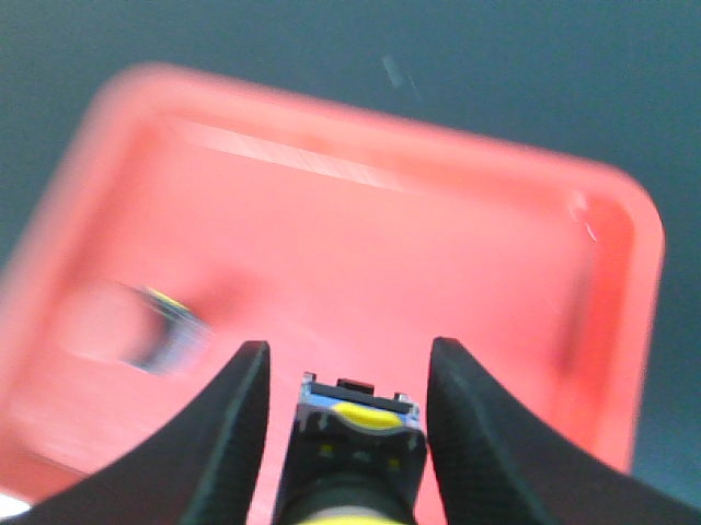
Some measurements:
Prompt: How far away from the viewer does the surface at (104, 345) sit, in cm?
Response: Around 24.1 cm.

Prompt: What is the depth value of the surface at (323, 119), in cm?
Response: Around 31.9 cm.

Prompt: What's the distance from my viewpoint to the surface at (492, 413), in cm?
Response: Around 8.6 cm.

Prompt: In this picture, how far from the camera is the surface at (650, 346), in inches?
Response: Around 11.9 in.

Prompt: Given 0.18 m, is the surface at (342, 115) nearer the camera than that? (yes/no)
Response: No.

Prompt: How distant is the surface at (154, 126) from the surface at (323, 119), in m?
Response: Around 0.117 m.

